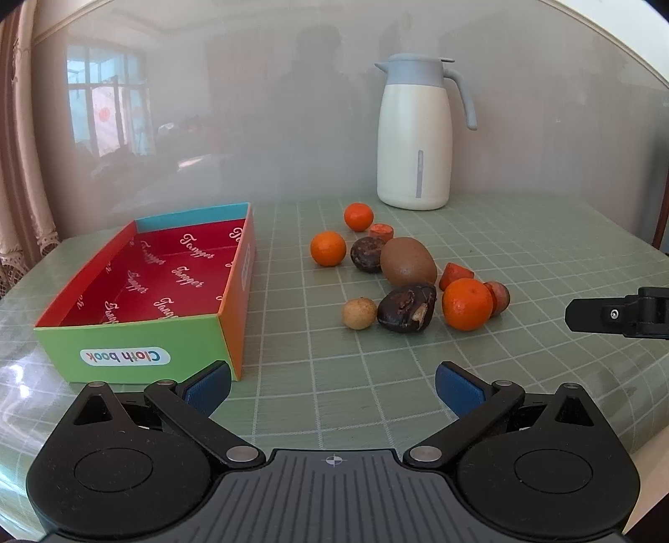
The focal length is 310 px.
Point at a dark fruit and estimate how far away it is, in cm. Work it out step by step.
Position in the image: (405, 312)
Edges: (378, 308), (433, 308)
Size in pixels = 433 - 378 = 55 px
Physical size ≈ 4.4 cm
Distance = focal length * physical size / size in pixels = 310 * 4.4 / 55 = 24.8 cm
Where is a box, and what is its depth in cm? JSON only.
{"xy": [159, 306], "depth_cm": 27.8}
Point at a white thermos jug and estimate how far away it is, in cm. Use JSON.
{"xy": [414, 157], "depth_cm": 44.7}
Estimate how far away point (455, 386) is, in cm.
11.1
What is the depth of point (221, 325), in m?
0.175
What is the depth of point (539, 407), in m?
0.076
